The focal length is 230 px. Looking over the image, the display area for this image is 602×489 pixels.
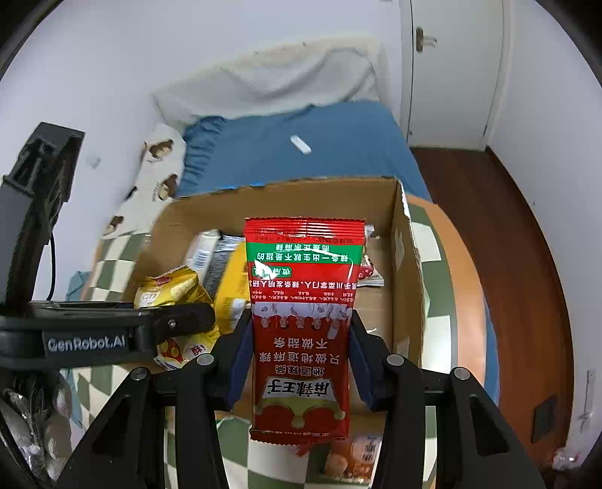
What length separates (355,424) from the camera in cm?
19.5

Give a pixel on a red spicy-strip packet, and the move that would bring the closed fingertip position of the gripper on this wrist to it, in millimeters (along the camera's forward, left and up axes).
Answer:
(301, 320), offset (-28, 0, 7)

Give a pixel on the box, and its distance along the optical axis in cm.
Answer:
[406, 256], 20.3 cm

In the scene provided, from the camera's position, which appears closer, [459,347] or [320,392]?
[320,392]

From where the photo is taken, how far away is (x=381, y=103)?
46.59 inches

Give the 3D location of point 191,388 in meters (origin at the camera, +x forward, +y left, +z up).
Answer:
(0.061, 0.035, -0.044)

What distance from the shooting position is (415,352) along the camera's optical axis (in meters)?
0.145

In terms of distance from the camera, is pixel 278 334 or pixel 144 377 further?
pixel 278 334

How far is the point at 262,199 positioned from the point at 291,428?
0.252 meters

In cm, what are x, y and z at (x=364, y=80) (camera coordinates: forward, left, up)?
(105.1, -38.6, 101.5)

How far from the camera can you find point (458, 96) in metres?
1.060

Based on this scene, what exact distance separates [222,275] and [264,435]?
225 mm

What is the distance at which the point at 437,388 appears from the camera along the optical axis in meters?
0.062

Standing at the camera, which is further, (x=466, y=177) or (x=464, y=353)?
(x=466, y=177)

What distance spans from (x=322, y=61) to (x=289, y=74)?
0.212 metres

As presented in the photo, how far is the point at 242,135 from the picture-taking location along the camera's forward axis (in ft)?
3.785

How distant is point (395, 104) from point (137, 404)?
1.708 metres

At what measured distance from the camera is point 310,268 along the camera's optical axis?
0.320 feet

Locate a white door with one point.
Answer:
(452,75)

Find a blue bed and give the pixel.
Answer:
[269,154]

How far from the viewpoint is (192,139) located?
1.233 m
